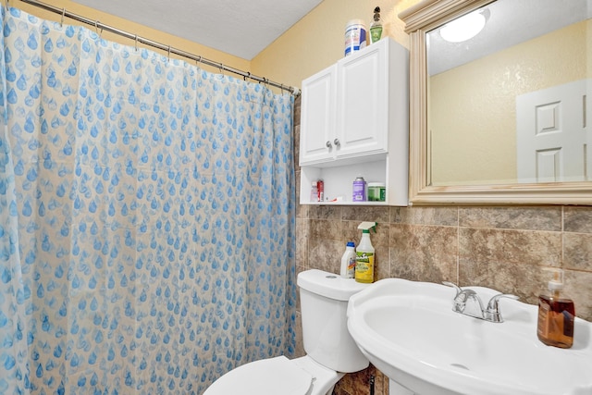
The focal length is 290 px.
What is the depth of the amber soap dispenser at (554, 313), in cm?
77.3
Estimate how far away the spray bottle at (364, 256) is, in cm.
133.3
